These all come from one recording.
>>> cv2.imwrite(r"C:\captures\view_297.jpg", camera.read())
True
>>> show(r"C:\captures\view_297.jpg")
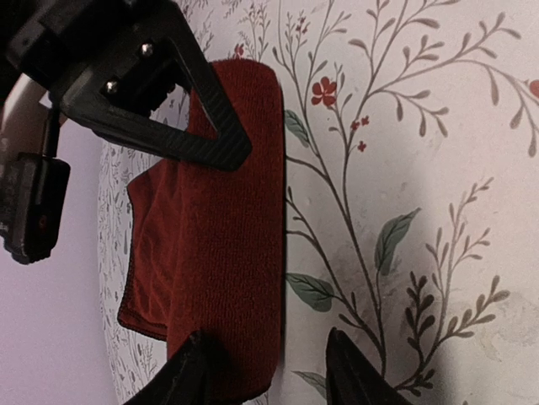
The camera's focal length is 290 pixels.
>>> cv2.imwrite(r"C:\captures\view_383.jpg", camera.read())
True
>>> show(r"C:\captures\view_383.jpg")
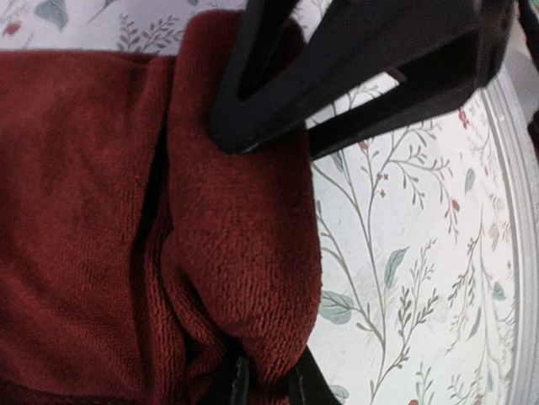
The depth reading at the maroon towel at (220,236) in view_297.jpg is 115 millimetres.
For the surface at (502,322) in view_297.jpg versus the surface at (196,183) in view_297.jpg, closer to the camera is the surface at (502,322) in view_297.jpg.
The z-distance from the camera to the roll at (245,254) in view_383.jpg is 72 millimetres.
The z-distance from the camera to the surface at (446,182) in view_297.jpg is 82 millimetres.
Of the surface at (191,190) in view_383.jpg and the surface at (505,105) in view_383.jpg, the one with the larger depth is the surface at (505,105) in view_383.jpg.
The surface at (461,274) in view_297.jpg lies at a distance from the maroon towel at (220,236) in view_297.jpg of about 91 millimetres.
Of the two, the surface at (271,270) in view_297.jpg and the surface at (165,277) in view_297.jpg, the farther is the surface at (165,277) in view_297.jpg.
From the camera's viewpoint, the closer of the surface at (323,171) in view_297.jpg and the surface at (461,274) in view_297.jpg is the surface at (461,274) in view_297.jpg.
